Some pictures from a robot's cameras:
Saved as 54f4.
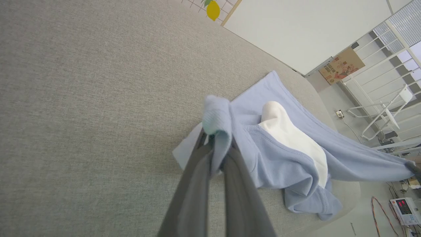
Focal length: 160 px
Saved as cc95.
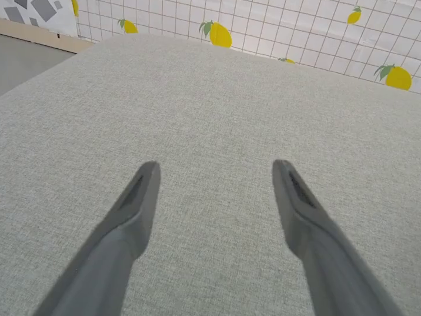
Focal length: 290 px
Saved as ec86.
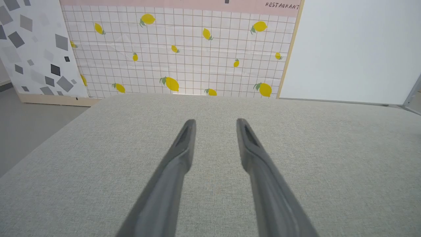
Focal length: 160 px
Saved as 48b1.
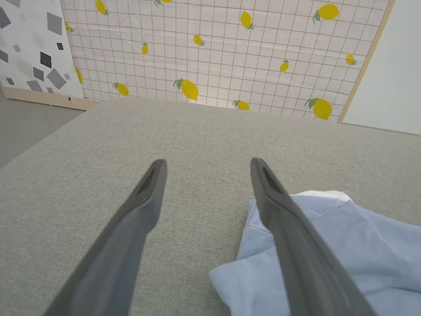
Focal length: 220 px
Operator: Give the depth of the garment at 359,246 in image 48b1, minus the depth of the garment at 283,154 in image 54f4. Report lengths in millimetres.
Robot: -50 millimeters.
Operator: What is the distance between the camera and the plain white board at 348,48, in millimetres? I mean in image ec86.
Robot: ~1039 millimeters.
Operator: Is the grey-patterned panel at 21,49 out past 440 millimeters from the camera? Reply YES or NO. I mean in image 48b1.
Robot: YES.
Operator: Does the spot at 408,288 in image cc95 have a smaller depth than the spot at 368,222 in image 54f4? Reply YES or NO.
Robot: YES.
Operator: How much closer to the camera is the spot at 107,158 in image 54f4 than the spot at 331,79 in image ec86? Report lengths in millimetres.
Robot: 997 millimeters.
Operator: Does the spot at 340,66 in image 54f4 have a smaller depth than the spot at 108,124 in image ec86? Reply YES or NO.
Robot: NO.
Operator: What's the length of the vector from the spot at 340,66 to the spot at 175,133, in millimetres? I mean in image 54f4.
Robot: ~3137 millimeters.
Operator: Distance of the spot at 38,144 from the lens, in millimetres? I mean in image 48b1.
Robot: ~328 millimeters.
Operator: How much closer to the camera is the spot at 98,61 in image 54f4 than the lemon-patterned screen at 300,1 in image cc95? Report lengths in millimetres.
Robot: 653 millimeters.
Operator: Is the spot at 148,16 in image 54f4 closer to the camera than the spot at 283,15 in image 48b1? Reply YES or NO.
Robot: YES.
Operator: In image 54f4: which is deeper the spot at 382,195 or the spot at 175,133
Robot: The spot at 382,195.
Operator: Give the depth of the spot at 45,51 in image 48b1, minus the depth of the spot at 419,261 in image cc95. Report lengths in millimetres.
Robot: 755 millimeters.
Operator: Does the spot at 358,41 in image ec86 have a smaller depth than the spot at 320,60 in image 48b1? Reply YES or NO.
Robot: NO.
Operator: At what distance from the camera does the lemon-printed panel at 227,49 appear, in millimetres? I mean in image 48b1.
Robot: ~847 millimeters.
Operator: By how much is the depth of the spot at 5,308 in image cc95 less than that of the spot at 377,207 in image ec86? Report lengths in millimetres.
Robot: 44 millimeters.
